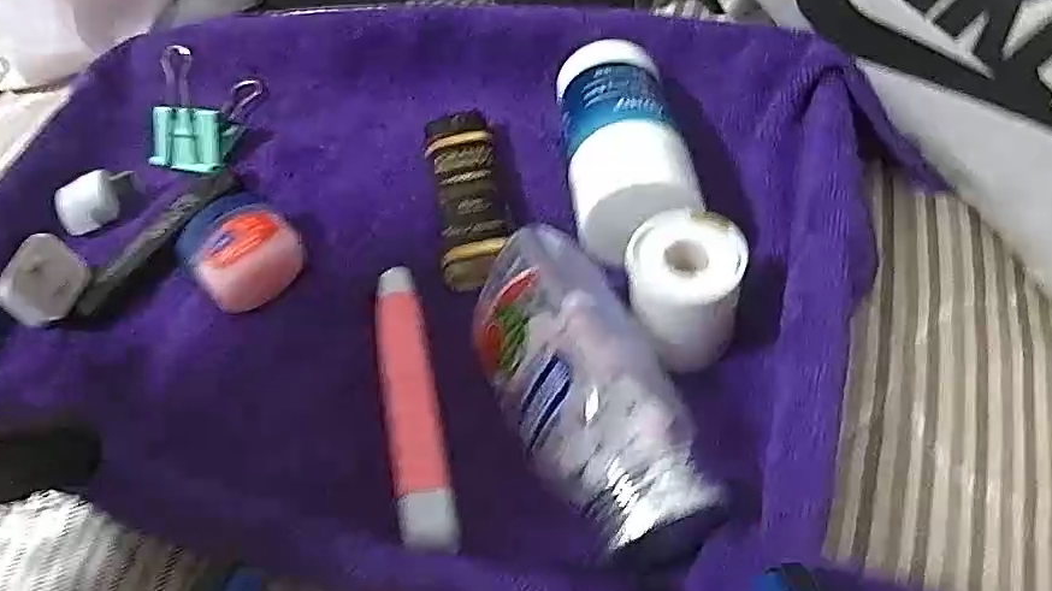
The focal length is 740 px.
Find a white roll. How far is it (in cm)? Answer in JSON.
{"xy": [683, 258], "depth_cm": 18.2}
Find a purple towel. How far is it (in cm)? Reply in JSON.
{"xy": [241, 426], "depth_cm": 20.6}
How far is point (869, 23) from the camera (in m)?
0.191
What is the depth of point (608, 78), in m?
0.215
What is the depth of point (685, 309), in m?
0.171
